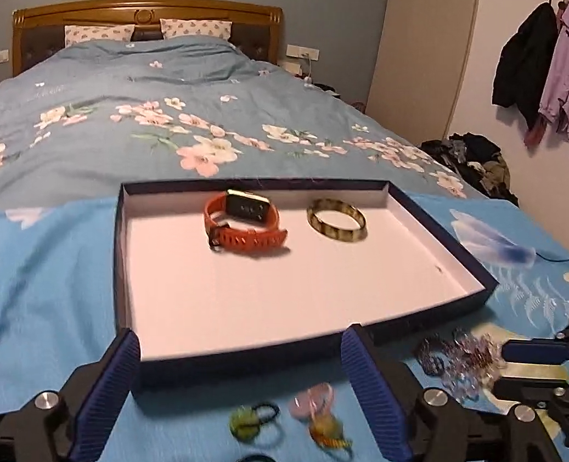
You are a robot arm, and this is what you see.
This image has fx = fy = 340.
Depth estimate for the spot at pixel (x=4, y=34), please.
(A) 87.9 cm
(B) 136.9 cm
B
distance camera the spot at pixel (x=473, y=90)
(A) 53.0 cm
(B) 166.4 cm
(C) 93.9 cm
B
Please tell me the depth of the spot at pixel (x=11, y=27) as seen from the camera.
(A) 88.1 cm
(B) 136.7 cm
B
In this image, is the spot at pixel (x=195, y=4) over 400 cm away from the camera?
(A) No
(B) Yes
A
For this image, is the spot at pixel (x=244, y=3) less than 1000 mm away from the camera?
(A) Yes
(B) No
B
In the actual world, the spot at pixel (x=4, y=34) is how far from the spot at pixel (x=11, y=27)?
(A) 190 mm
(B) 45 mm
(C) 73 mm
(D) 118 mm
C
